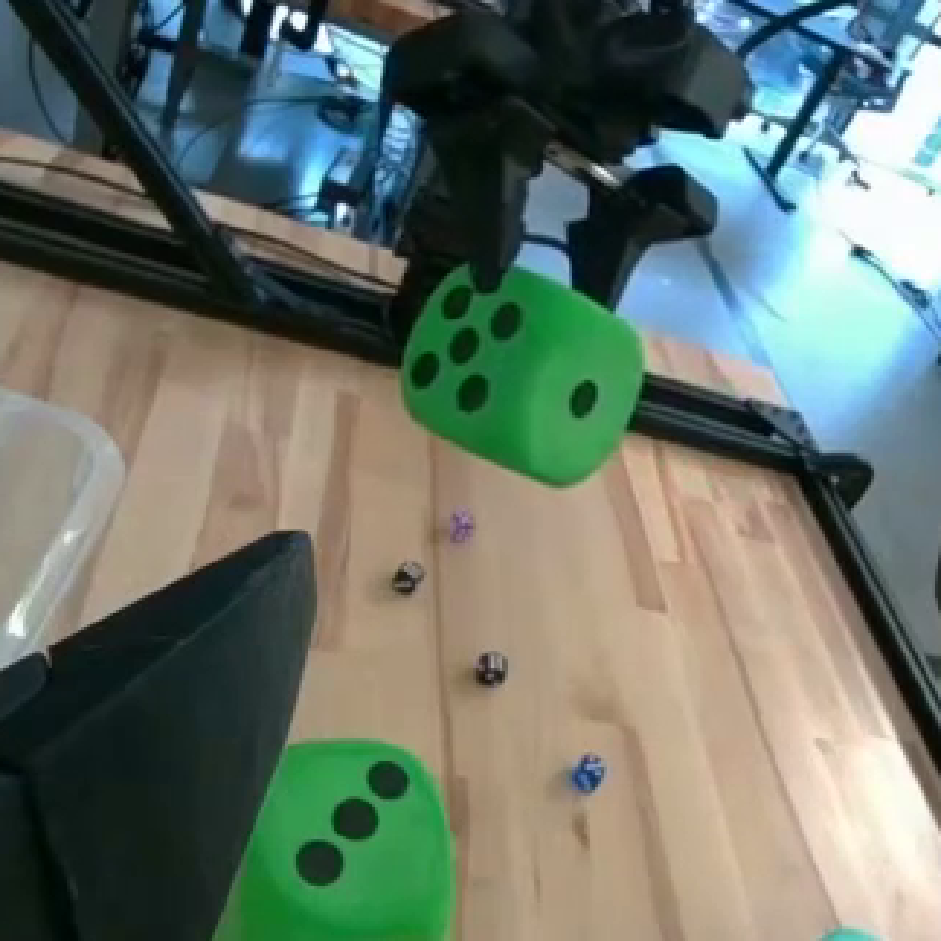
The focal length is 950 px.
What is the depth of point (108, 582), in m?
0.483
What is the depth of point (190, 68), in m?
2.578
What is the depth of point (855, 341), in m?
3.802
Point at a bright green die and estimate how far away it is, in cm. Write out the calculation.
Location: (524, 361)
Edge pixels: (420, 320), (625, 423)
Size in pixels = √((625 - 420)² + (423 - 320)²) = 229 px
True size ≈ 10.1 cm
Depth = focal length × true size / size in pixels = 950 × 10.1 / 229 = 41.9 cm
